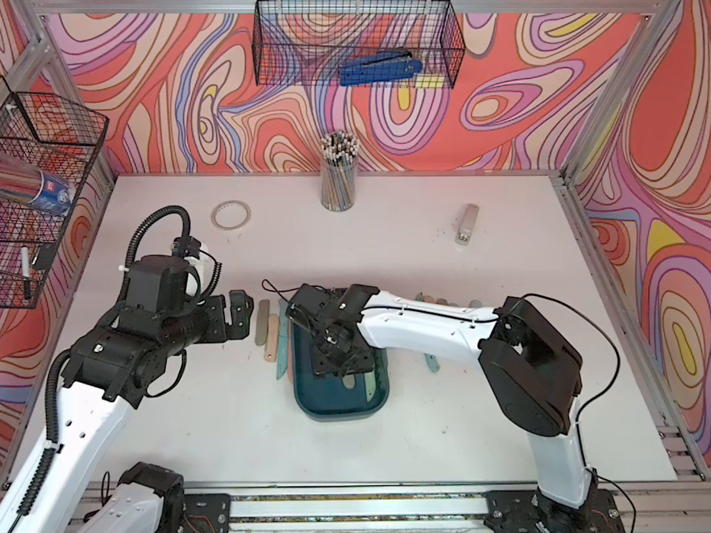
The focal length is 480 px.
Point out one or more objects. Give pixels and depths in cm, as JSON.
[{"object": "aluminium base rail", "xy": [287, 516], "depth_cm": 76.0}, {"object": "blue tool in basket", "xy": [384, 66], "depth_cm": 83.3}, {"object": "masking tape roll", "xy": [226, 201], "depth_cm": 117.4}, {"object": "pencil holder cup", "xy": [339, 151], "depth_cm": 102.5}]
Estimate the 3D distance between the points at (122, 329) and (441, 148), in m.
0.913
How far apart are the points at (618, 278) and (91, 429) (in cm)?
109.0
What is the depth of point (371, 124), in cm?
116.2
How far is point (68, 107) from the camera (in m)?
0.847
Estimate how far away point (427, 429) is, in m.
0.842
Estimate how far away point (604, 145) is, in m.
1.139
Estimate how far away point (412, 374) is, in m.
0.907
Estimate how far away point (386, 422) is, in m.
0.850
